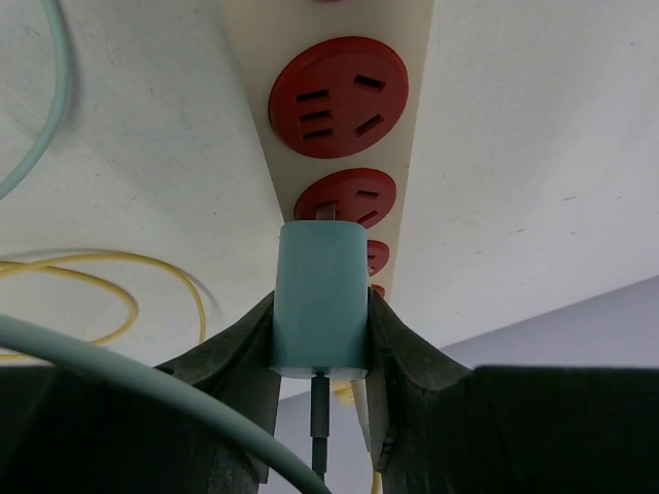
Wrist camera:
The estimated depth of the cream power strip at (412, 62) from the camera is 0.087 meters.
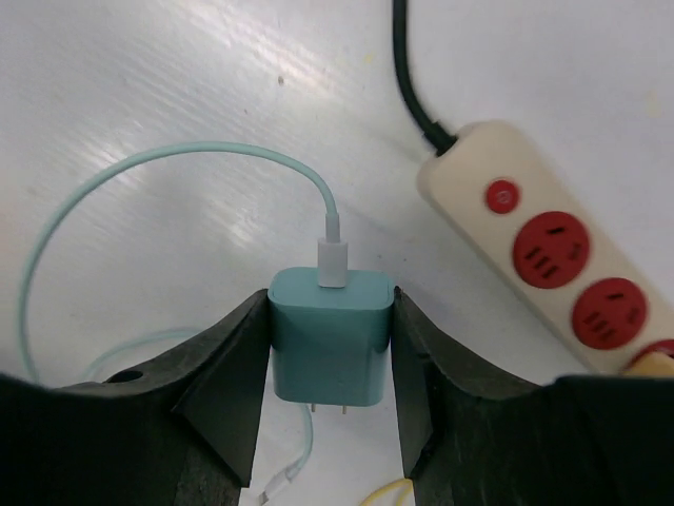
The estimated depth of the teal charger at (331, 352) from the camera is 0.138 meters.
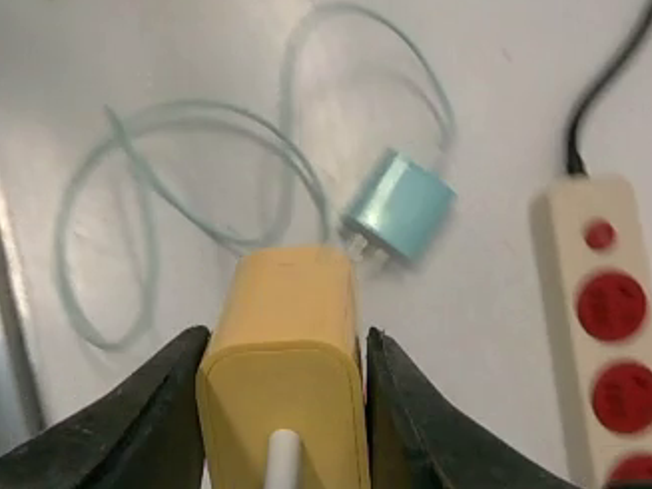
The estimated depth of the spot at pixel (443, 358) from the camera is 0.409 meters.
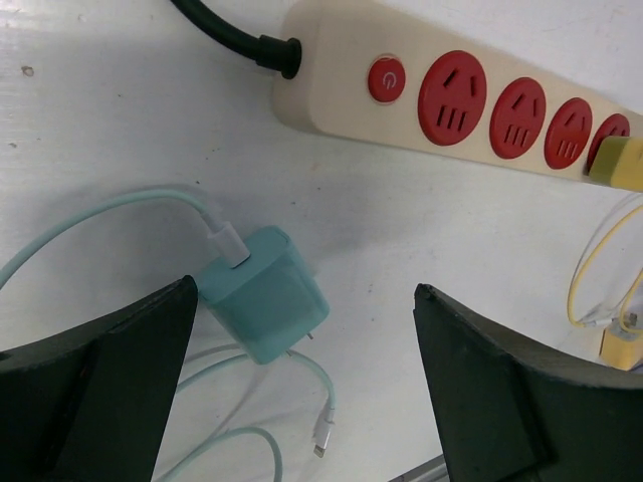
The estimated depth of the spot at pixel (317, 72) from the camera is 0.130 meters.
